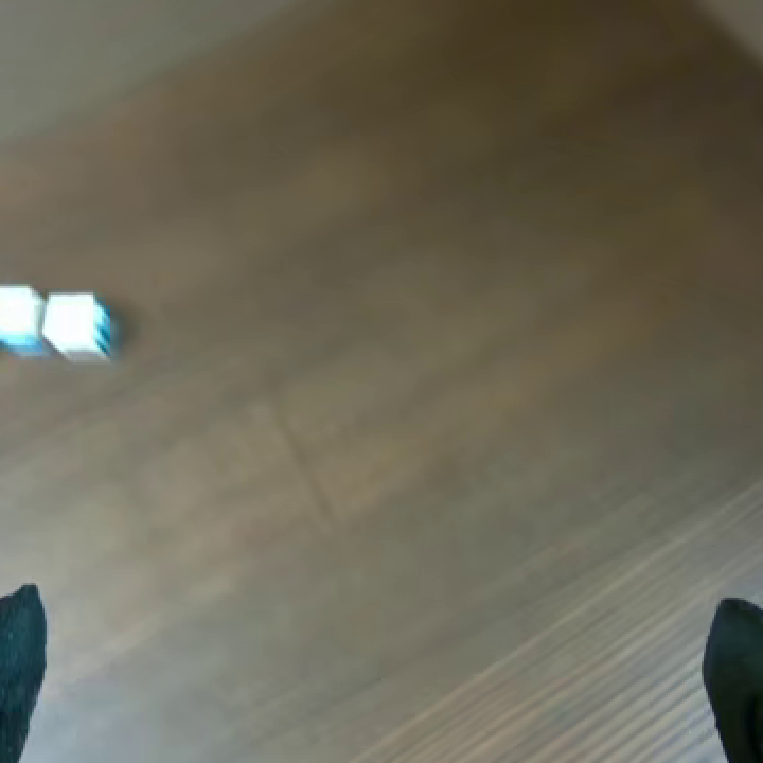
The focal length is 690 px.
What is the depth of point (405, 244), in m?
0.502
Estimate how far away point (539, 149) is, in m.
0.531
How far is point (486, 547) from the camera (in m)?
0.421
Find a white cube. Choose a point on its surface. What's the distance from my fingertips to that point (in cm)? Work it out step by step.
Where the fingertips would meet: pixel (373, 631), depth ~ 9.5 cm
White cube: pixel (77, 321), depth ~ 45.2 cm
Forward = object depth - fingertip depth = 45.2 - 9.5 = 35.7 cm
Right of the fingertips ~ -19.6 cm
Down from the fingertips ~ -7.3 cm
Distance = sqrt(forward**2 + right**2 + down**2) = sqrt(35.7**2 + (-19.6)**2 + (-7.3)**2) = 41.4 cm
